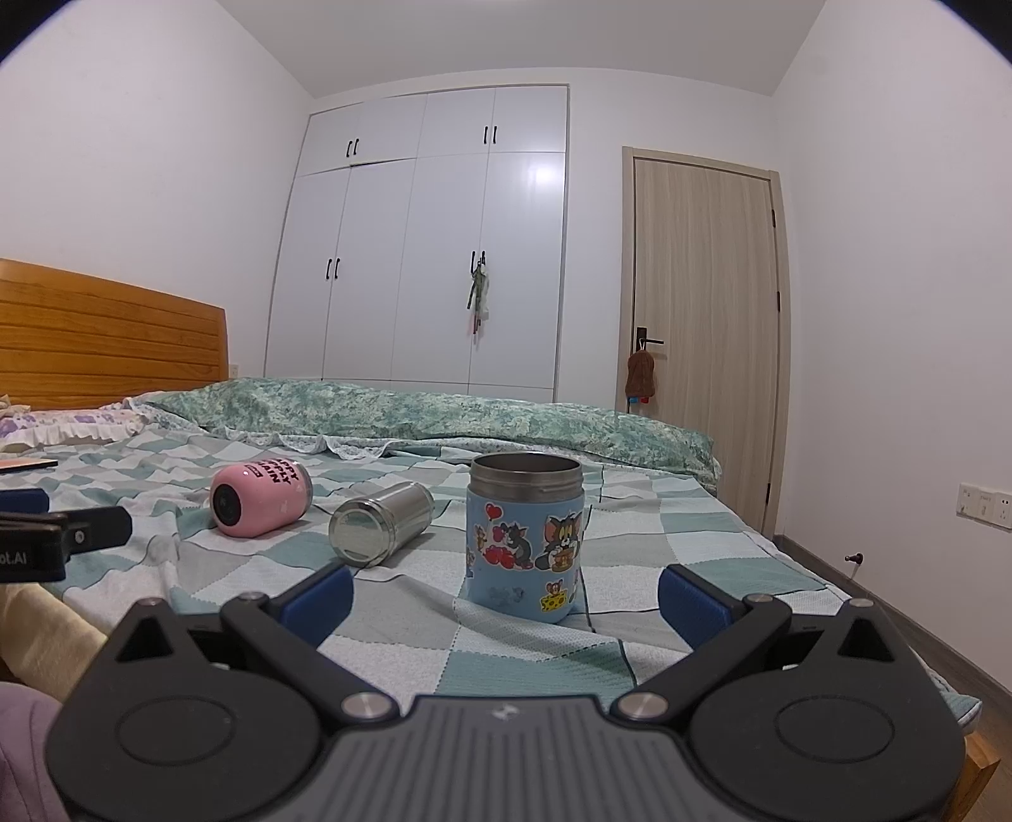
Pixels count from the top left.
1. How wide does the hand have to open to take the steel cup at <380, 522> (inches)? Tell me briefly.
From the image, the width of the steel cup at <380, 522> is estimated at 2.3 inches.
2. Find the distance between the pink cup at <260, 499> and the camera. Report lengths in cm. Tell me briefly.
The camera sees the pink cup at <260, 499> at a depth of 45.4 centimetres.
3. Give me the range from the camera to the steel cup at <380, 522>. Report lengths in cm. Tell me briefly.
The steel cup at <380, 522> has a depth from the camera of 41.0 centimetres.
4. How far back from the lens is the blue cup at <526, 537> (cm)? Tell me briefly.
The camera is separated from the blue cup at <526, 537> by 30.0 centimetres.
